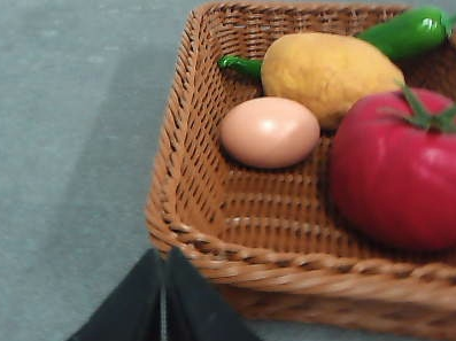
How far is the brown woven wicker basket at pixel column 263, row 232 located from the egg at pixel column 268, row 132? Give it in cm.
5.9 centimeters
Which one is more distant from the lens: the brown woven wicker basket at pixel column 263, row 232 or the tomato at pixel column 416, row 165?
The brown woven wicker basket
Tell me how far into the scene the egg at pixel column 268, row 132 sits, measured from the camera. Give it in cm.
30.4 centimeters
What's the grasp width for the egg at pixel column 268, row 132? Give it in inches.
2.3 inches
